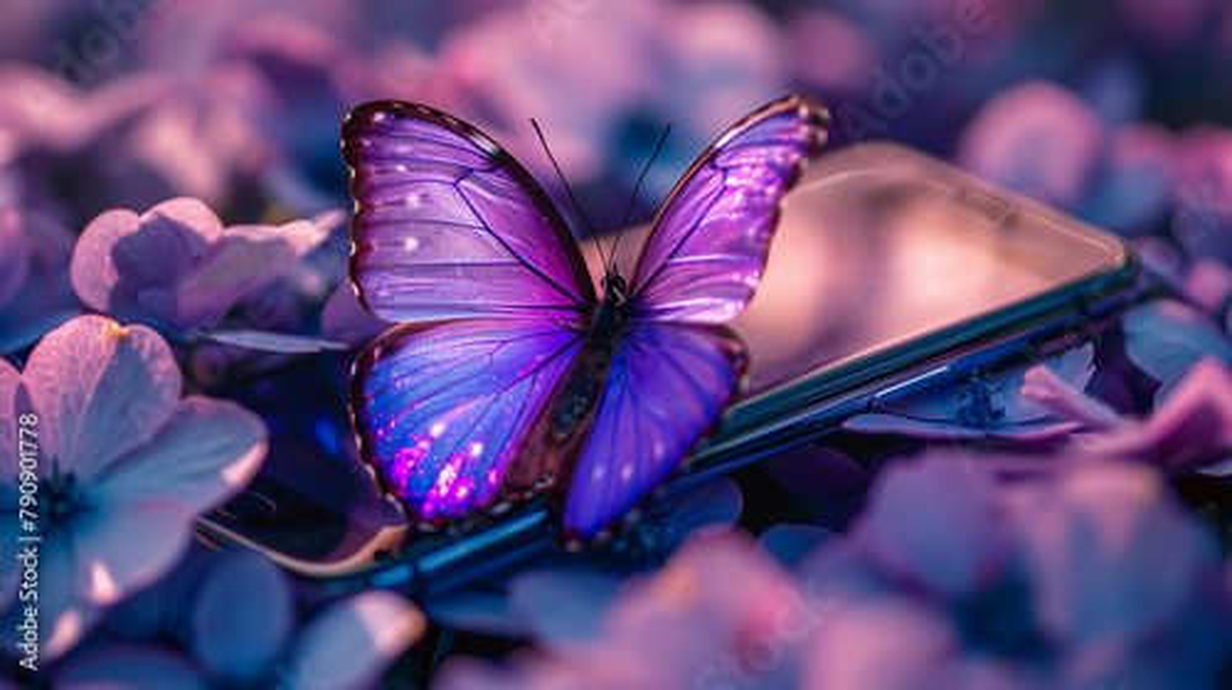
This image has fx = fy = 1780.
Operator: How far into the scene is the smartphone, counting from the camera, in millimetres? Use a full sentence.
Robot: Judging by eye, the smartphone is 259 mm from the camera.
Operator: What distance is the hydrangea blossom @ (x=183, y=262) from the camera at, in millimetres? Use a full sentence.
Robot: The hydrangea blossom @ (x=183, y=262) appears at a camera distance of 245 mm.
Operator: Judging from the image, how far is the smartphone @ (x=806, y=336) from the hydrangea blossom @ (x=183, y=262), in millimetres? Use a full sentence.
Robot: The distance separating the smartphone @ (x=806, y=336) and the hydrangea blossom @ (x=183, y=262) is roughly 89 mm.
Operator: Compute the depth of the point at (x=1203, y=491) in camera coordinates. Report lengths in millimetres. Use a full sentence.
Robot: The camera sees the point at (x=1203, y=491) at a depth of 233 mm.
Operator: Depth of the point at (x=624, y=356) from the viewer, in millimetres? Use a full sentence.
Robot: From where the picture was taken, the point at (x=624, y=356) is about 228 mm away.
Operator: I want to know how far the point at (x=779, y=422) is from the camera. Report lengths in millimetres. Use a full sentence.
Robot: The distance between the camera and the point at (x=779, y=422) comes out to 241 mm.
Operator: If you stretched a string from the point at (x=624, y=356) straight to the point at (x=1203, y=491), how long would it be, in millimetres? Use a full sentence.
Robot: A string stretched from the point at (x=624, y=356) to the point at (x=1203, y=491) would measure 78 mm.
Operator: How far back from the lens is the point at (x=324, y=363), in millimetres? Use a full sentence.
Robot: In camera coordinates, the point at (x=324, y=363) has a depth of 260 mm.
